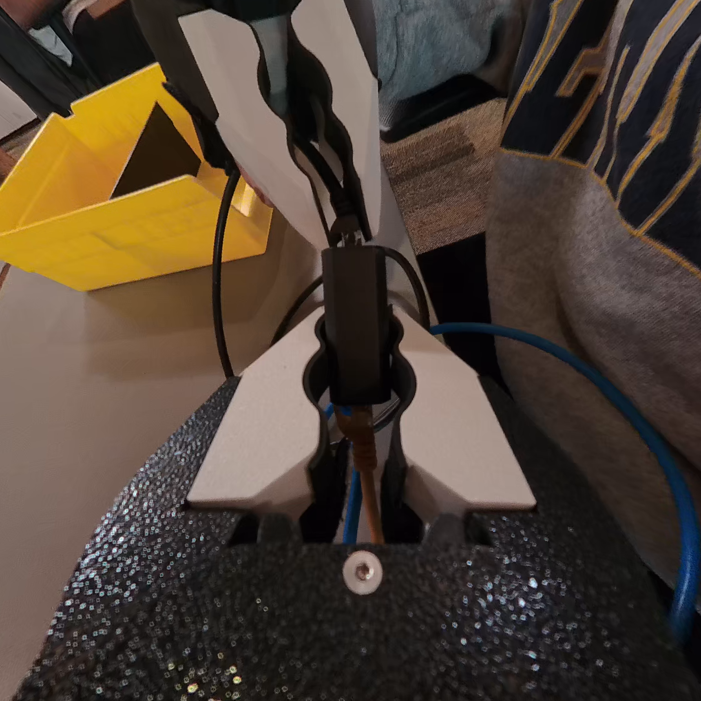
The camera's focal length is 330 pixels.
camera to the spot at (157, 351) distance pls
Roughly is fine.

0.33 m

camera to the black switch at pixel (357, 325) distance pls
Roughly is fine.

0.10 m

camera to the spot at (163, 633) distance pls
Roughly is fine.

0.04 m

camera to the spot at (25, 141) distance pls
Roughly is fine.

3.10 m

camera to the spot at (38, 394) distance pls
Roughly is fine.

0.36 m

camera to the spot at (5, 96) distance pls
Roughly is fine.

3.02 m

